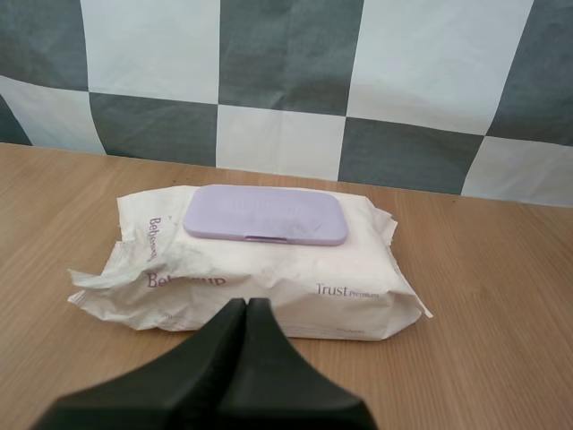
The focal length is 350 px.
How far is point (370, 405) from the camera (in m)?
0.213
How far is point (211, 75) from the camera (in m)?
0.410
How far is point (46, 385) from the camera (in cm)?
21.0
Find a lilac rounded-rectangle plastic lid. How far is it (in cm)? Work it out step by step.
Position in the image: (231, 212)
Edges: (187, 209), (344, 219)
Size in the image = √((344 - 187)² + (219 - 209)²) = 157 px
Actual size ≈ 10.9 cm
Depth = focal length · actual size / size in the image = 350 · 10.9 / 157 = 24.3 cm
